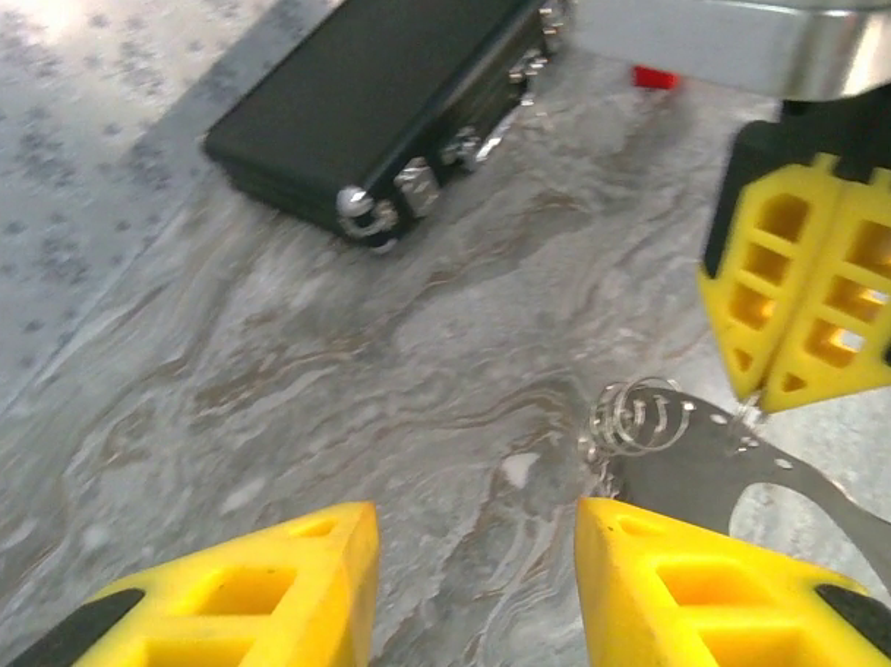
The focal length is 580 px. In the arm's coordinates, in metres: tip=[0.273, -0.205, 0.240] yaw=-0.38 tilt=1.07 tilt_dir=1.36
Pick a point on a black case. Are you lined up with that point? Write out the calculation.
Black case: pixel (385, 97)
Where the gripper would land if lowered vertically: (612, 647)
Error right in the picture ~ -0.112 m
Error up in the picture ~ 0.357 m
Picture right, in the arm's axes = (cos(yaw), sin(yaw)) = (cos(-0.38), sin(-0.38)) = (0.929, -0.371)
Picture up, in the arm's axes = (-sin(yaw), cos(yaw)) = (0.371, 0.929)
Move = error right * picture right + error up * picture up = -0.112 * (0.929, -0.371) + 0.357 * (0.371, 0.929) = (0.028, 0.373) m
Target = tip + move = (0.273, -0.205) + (0.028, 0.373) = (0.301, 0.168) m
Distance to move = sqrt(0.028**2 + 0.373**2) = 0.374 m
Lined up (within 0.02 m)? 0.374 >= 0.02, so no
